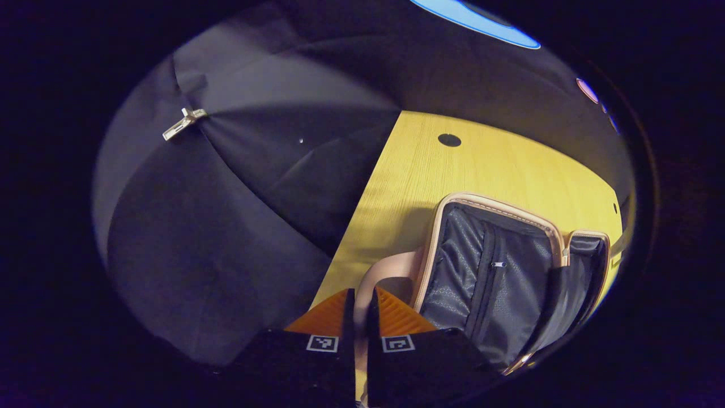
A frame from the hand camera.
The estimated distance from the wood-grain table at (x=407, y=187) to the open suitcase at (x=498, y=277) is 235 mm.
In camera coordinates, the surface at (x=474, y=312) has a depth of 158 mm.
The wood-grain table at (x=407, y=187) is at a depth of 328 mm.
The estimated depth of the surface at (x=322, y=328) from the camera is 77 mm.
